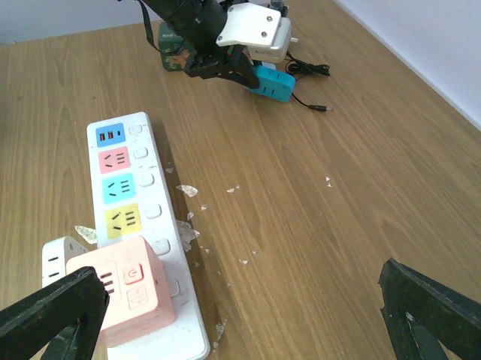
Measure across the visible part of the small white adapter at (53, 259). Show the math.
True size ≈ 3.5 cm
Endpoints: (42, 273), (73, 239)
Size in pixels = √((73 - 42)² + (273 - 239)²) = 46 px
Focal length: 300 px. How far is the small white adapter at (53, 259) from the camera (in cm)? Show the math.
Distance = focal length × true size / size in pixels = 300 × 3.5 / 46 = 22.8 cm
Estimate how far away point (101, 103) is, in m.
0.444
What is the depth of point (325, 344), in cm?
26.8
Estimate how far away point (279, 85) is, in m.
0.410
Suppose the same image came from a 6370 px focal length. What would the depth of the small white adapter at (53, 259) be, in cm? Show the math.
Distance = focal length × true size / size in pixels = 6370 × 3.5 / 46 = 484.7 cm
